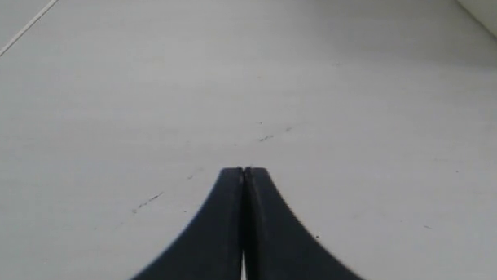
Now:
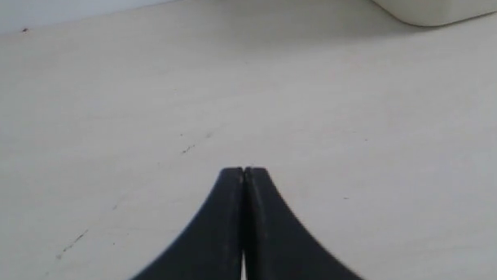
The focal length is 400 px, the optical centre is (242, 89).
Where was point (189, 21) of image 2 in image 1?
[282, 13]
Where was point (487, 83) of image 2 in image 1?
out of view
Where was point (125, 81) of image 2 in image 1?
[213, 59]
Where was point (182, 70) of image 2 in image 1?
[268, 60]
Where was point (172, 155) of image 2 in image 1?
[249, 141]
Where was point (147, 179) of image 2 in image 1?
[222, 158]
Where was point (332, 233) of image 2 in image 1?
[405, 259]
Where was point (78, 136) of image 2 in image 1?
[164, 103]
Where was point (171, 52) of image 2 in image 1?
[260, 40]
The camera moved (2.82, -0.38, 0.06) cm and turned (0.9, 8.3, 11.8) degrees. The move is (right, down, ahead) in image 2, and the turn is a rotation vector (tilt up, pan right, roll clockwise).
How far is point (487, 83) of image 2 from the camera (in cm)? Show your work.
Match in image 1: out of view, so can't triangulate
Depth by eye ~ 39.8 cm
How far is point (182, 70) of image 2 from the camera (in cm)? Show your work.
Match in image 1: (268, 60)
Lens distortion: small
Corrected for the turn = (268, 60) rotated by (-0.9, -8.3, -11.8) degrees = (205, 67)
Disparity in x = 205 - 182 = 23 px
Pixels from centre = 205 - 242 = -37 px
Depth = (focal length * move right - pixels from centre * move ahead) / disparity = (400 * 2.82 - (-37) * 0.06) / 23 = (1128 - (-2.22)) / 23 = 1130.22 / 23 = 49.1 cm
